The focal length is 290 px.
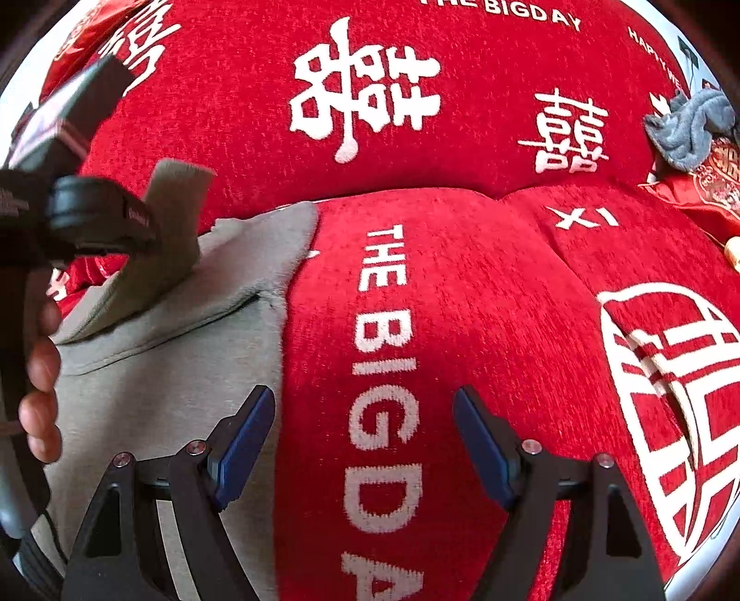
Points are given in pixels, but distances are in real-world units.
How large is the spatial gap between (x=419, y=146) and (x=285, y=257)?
0.774 feet

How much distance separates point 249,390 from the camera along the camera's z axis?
0.139 metres

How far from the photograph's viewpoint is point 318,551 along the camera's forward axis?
87 mm

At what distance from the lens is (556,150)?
304 mm

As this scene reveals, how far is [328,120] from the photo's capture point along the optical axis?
284mm

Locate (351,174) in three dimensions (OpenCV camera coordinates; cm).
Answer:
(-1.5, -18.6, 34.2)

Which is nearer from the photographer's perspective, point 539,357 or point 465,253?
point 539,357

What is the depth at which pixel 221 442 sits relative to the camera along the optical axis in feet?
0.240

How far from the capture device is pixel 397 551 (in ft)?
0.277

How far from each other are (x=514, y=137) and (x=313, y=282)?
0.354 metres

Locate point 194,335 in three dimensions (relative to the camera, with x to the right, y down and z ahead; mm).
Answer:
(-125, 15, 183)

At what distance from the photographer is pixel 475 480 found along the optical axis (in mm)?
99

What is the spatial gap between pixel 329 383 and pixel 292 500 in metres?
0.064

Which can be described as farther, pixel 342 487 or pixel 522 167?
pixel 522 167

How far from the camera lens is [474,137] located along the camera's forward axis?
1.011 feet

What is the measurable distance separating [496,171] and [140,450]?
49.6cm
